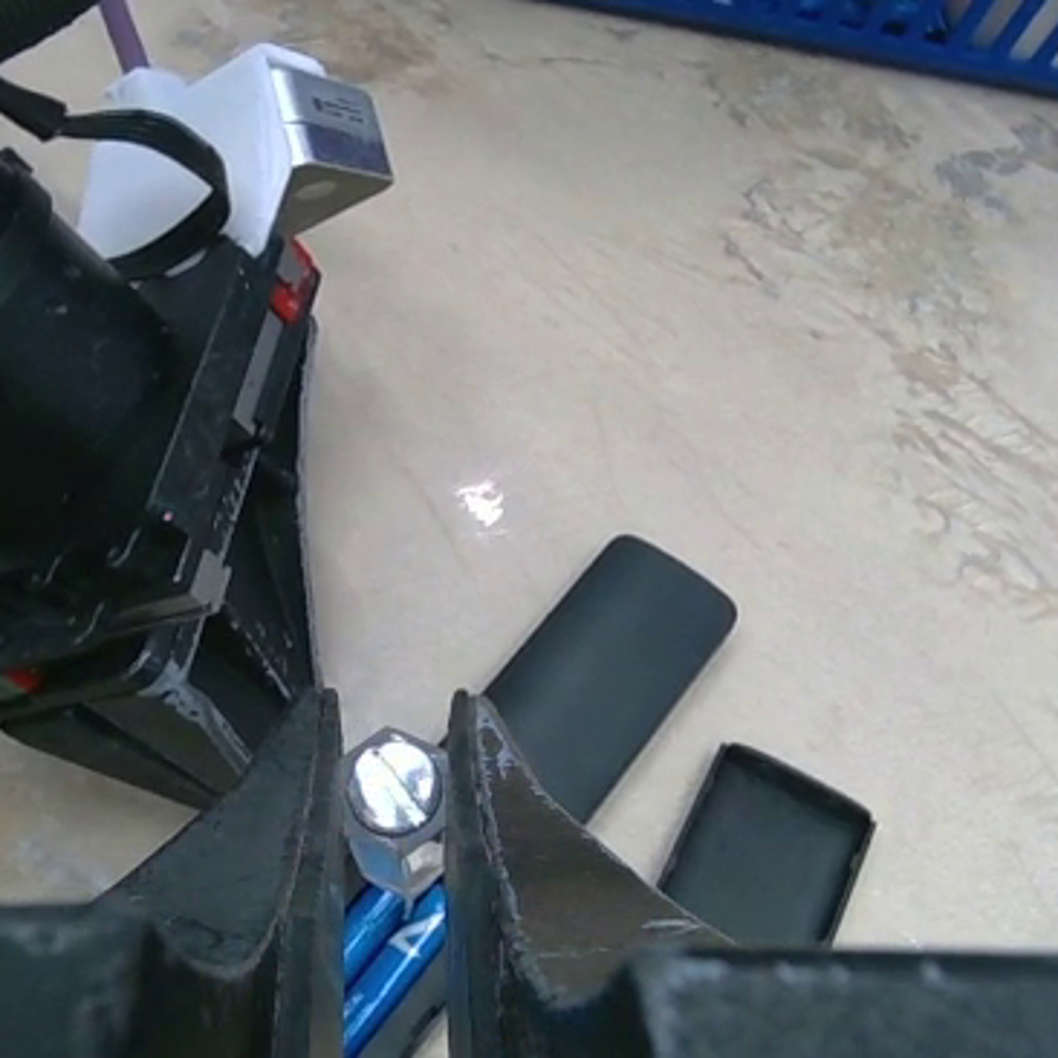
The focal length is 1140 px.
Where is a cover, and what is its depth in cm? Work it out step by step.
Pixel: (767, 848)
Opposite edges: (686, 818), (852, 894)
Apparent size = sqrt((852 - 686)^2 + (894 - 818)^2) = 183 px
Real size: about 4.0 cm
Distance = focal length * real size / apparent size = 1140 * 4.0 / 183 = 24.9 cm
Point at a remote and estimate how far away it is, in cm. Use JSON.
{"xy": [611, 648], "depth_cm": 27.8}
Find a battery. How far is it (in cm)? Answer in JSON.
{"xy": [409, 940], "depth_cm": 24.3}
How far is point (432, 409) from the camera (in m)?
0.326
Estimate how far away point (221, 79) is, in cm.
24.6
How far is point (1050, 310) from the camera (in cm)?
35.7
